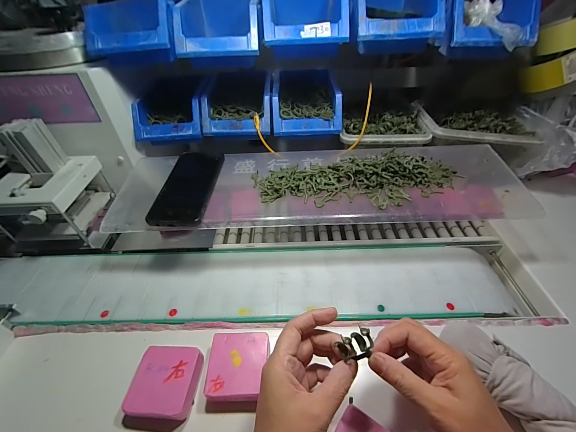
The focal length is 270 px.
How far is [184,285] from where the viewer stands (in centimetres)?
40.5

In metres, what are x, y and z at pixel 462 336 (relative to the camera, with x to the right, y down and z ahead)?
(0.187, 0.129, 0.292)

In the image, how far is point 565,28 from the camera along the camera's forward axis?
0.430 m

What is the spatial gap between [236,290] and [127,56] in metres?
0.427

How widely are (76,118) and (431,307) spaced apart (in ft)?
2.053

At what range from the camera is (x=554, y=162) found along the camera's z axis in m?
0.473

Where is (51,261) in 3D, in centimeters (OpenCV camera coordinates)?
(-38.8, 7.5, 44.7)

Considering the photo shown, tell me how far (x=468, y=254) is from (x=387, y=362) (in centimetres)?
29.0

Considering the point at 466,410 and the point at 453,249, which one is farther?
the point at 453,249

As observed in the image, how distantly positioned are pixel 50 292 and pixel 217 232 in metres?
0.256

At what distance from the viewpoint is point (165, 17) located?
38.8cm

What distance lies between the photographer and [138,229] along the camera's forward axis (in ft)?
1.251

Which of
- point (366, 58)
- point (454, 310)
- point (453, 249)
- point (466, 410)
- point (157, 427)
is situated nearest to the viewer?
point (466, 410)

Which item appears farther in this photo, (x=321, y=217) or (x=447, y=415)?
(x=321, y=217)

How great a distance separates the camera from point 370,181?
0.397 metres

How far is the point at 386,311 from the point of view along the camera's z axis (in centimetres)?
37.0

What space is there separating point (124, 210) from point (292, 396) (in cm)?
33.9

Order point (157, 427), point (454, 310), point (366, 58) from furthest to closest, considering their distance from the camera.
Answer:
point (366, 58)
point (454, 310)
point (157, 427)

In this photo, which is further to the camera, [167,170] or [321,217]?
[167,170]

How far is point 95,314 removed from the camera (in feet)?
1.230

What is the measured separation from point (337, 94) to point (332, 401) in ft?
1.445

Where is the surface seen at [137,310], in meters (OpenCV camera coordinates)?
(-0.209, 0.132, 0.379)

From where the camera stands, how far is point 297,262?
428 mm
